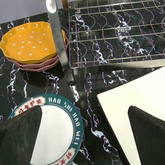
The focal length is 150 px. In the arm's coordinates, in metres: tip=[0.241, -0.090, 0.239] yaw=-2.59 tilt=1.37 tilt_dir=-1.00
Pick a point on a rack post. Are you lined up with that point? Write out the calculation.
Rack post: at (59, 39)
Spot straight below the gripper: (95, 145)
Offset right in the image ≈ -0.066 m
Offset up in the image ≈ 0.180 m
Image right, in the arm's axes = (cos(yaw), sin(yaw)) = (cos(-2.59), sin(-2.59)) = (-0.852, -0.524)
Image up, in the arm's axes = (-sin(yaw), cos(yaw)) = (0.524, -0.852)
Move = offset right × image right + offset up × image up = -0.066 × (-0.852, -0.524) + 0.180 × (0.524, -0.852) = (0.151, -0.119) m
Target = tip + move = (0.241, -0.090) + (0.151, -0.119) = (0.392, -0.209) m
Length of the move = √(0.151² + (-0.119)²) = 0.192 m
Lined up (within 0.02 m)? 0.192 ≥ 0.02, so no
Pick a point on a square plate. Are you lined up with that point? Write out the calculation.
Square plate: at (156, 100)
Spot straight below the gripper: (95, 145)
Offset right in the image ≈ 0.150 m
Offset up in the image ≈ 0.098 m
Image right, in the arm's axes = (cos(yaw), sin(yaw)) = (cos(-2.59), sin(-2.59)) = (-0.852, -0.524)
Image up, in the arm's axes = (-sin(yaw), cos(yaw)) = (0.524, -0.852)
Move = offset right × image right + offset up × image up = 0.150 × (-0.852, -0.524) + 0.098 × (0.524, -0.852) = (-0.076, -0.162) m
Target = tip + move = (0.241, -0.090) + (-0.076, -0.162) = (0.165, -0.252) m
Length of the move = √((-0.076)² + (-0.162)²) = 0.179 m
Lined up (within 0.02 m)? 0.179 ≥ 0.02, so no
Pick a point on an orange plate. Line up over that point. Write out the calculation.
Orange plate: at (30, 41)
Spot straight below the gripper: (95, 145)
Offset right in the image ≈ -0.200 m
Offset up in the image ≈ 0.303 m
Image right, in the arm's axes = (cos(yaw), sin(yaw)) = (cos(-2.59), sin(-2.59)) = (-0.852, -0.524)
Image up, in the arm's axes = (-sin(yaw), cos(yaw)) = (0.524, -0.852)
Move = offset right × image right + offset up × image up = -0.200 × (-0.852, -0.524) + 0.303 × (0.524, -0.852) = (0.329, -0.153) m
Target = tip + move = (0.241, -0.090) + (0.329, -0.153) = (0.570, -0.243) m
Length of the move = √(0.329² + (-0.153)²) = 0.363 m
Lined up before the move (within 0.02 m)? 0.363 ≥ 0.02, so no
